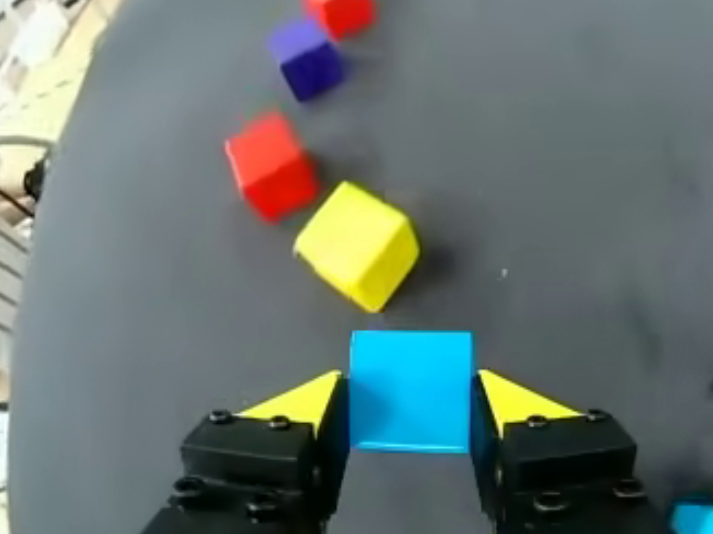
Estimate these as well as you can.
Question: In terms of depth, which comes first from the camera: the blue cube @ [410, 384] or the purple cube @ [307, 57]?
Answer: The blue cube is nearer the lens.

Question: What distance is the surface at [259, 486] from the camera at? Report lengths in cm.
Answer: 7.4 cm.

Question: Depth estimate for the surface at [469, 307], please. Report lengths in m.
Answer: Maybe 0.170 m.

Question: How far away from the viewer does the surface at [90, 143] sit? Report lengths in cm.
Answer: Its depth is about 29.1 cm.

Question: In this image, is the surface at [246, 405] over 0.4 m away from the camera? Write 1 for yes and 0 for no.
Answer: 0

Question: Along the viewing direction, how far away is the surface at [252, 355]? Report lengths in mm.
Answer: Around 189 mm.

